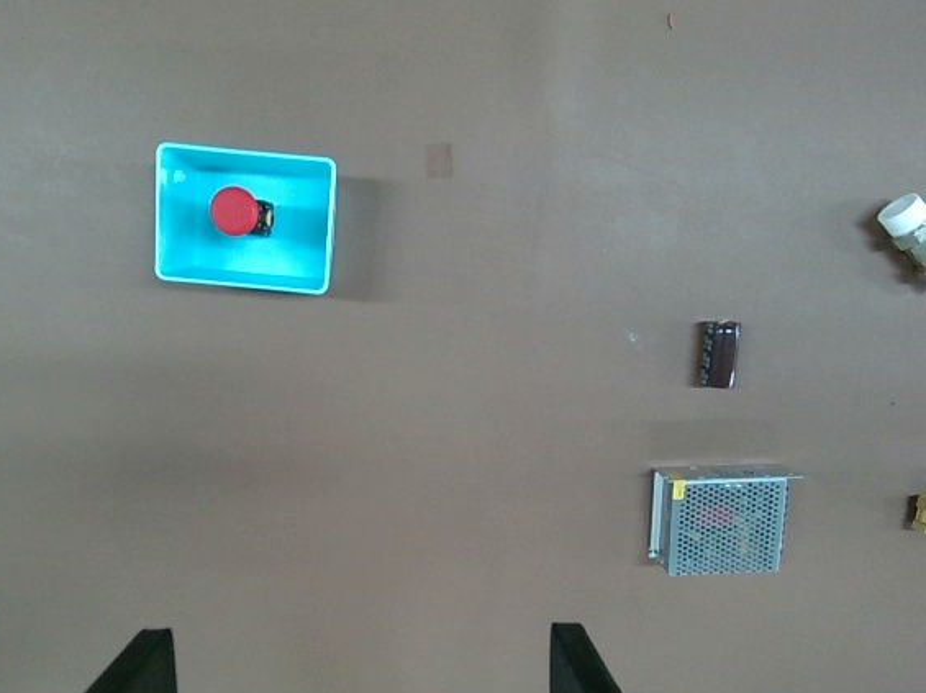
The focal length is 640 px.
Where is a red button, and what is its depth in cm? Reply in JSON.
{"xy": [235, 208], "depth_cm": 50.0}
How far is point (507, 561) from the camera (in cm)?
64.7
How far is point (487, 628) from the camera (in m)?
0.663
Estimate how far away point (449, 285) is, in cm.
59.1
